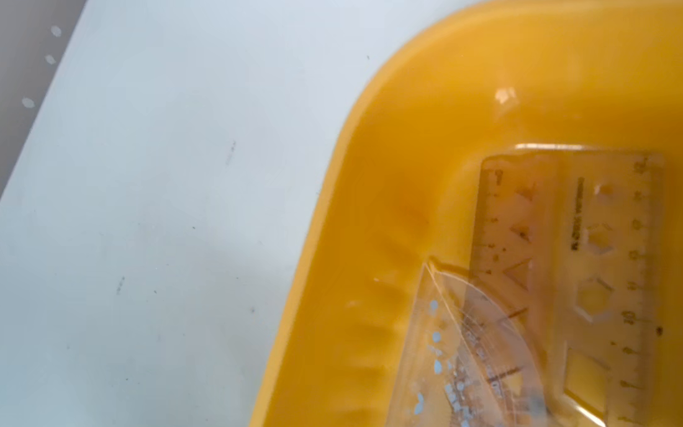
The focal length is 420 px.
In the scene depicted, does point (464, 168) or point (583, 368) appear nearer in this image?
point (583, 368)

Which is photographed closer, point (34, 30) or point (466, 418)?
point (466, 418)

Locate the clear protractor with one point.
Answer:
(439, 383)

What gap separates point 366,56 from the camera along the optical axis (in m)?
0.232

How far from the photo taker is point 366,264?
14.9 centimetres

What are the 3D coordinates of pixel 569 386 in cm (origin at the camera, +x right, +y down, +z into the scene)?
(7.8, 5.5, 13.3)

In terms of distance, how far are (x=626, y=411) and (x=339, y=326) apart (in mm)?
97

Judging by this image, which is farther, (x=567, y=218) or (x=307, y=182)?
(x=307, y=182)

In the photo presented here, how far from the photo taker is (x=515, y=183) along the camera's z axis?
0.531 feet

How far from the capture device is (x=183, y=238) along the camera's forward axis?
270 millimetres

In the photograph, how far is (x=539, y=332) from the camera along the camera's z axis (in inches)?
5.61

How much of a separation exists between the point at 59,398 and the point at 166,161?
16.3 cm

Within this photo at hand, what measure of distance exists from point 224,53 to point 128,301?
6.58 inches

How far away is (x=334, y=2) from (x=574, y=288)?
203 mm

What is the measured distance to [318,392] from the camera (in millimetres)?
137

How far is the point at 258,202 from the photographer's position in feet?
0.800

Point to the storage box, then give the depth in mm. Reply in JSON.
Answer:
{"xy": [370, 126], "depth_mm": 137}

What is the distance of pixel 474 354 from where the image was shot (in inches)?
6.13

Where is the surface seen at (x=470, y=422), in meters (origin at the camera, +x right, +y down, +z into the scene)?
(0.049, 0.073, 0.149)
